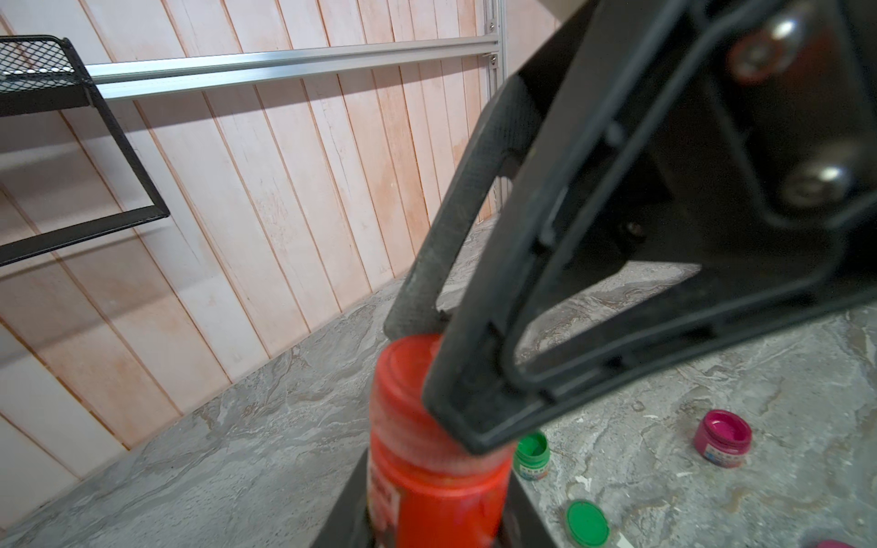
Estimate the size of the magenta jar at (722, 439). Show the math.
Actual size ≈ 4.4 cm
Edge pixels: (713, 462), (734, 413)
Size in pixels = √((734 - 713)² + (462 - 413)²) = 53 px
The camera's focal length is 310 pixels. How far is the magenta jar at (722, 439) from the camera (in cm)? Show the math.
Distance = focal length × actual size / size in pixels = 310 × 4.4 / 53 = 25.7 cm
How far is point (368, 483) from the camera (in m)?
0.066
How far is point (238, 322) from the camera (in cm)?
46.7
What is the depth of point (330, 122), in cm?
49.8
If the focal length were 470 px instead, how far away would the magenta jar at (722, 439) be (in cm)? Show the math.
Distance = focal length × actual size / size in pixels = 470 × 4.4 / 53 = 39.0 cm
